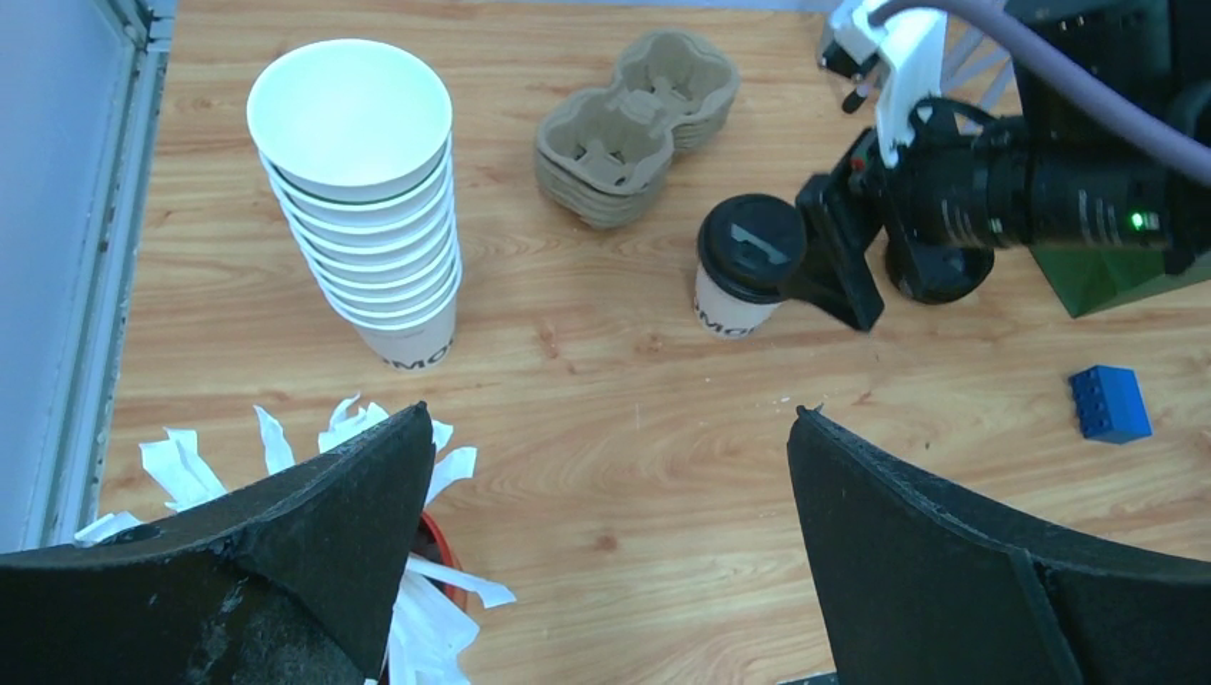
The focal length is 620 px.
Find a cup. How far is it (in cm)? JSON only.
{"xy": [350, 110], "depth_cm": 31.7}
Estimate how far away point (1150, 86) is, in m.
0.222
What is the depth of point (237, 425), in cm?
45.3
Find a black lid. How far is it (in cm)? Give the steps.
Pixel: (750, 234)
Opposite edges: (729, 293), (772, 196)
Size in pixels = √((772 - 729)² + (293 - 196)²) = 106 px
Actual size ≈ 7.8 cm
Distance = focal length × actual size / size in pixels = 620 × 7.8 / 106 = 45.6 cm
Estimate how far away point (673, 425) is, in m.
0.509
